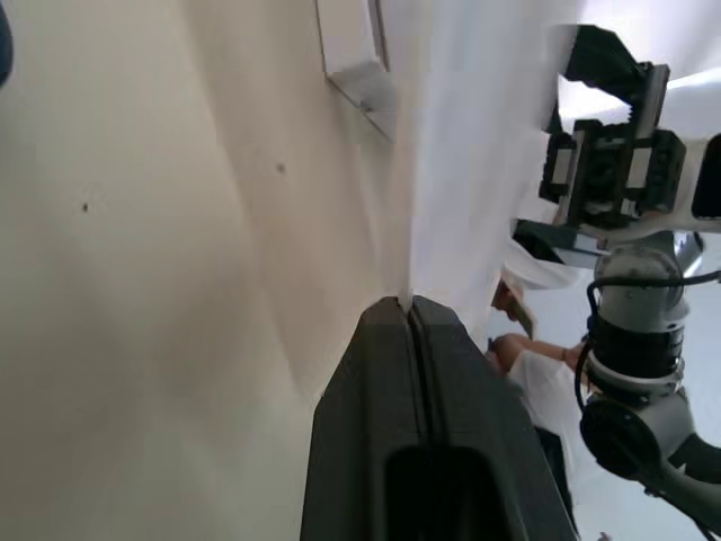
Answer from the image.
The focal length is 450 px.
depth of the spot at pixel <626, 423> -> 32.6 centimeters
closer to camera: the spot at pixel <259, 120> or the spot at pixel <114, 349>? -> the spot at pixel <114, 349>
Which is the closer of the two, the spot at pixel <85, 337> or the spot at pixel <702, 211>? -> the spot at pixel <85, 337>
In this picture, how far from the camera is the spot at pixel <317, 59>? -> 23.6 centimeters
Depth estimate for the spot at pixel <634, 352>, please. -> 31.7 centimeters
